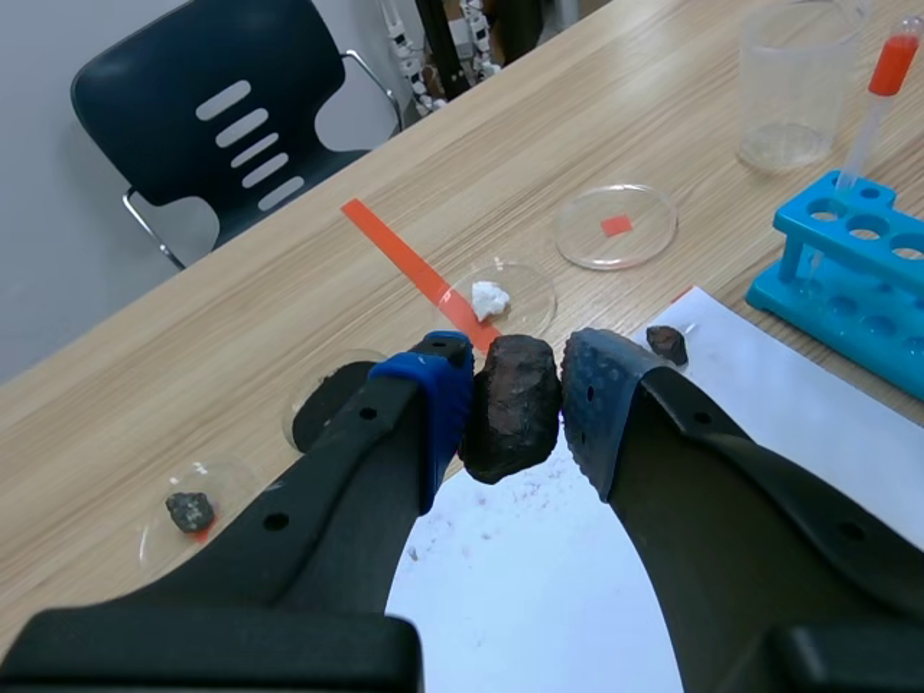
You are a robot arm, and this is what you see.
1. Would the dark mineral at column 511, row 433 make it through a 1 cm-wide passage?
No.
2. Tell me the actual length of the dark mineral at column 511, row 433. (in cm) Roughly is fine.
4 cm.
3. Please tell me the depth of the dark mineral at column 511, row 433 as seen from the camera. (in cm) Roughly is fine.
14 cm.
